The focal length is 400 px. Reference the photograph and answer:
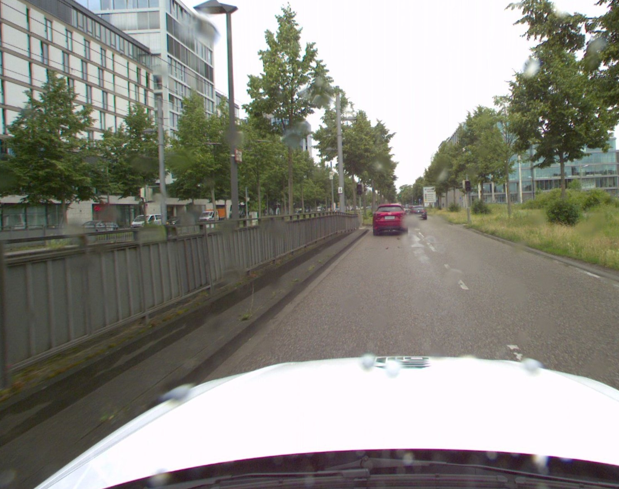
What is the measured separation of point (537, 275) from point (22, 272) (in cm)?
808

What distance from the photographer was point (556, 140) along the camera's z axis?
61.0 ft

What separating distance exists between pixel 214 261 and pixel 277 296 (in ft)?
3.80

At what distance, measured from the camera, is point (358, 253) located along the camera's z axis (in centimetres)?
1326

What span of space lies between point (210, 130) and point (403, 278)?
2594cm

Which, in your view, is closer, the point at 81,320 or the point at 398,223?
the point at 81,320

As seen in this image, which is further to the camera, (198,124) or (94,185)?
(94,185)

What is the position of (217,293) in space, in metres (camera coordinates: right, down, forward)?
(-1.17, 0.64, 5.90)

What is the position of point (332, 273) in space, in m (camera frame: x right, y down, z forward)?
(0.60, 0.65, 9.42)

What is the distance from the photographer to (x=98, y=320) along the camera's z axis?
12.9ft

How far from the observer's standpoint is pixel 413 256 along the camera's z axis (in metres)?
11.6

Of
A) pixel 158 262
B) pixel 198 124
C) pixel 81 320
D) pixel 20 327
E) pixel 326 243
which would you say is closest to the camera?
pixel 20 327

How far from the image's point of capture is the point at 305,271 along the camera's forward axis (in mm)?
8949

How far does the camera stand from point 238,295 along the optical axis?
6.31 metres

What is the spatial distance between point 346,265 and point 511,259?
4.45 metres

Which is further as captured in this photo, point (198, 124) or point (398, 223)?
point (198, 124)

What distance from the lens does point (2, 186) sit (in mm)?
33566

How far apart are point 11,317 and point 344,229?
16367 mm

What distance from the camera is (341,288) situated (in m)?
7.65

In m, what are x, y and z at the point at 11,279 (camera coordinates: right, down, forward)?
(-1.89, 0.20, 3.14)

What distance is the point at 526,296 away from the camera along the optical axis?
6076 millimetres

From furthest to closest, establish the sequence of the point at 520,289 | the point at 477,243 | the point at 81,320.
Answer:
the point at 477,243
the point at 520,289
the point at 81,320

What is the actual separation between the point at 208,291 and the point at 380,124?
2784 cm
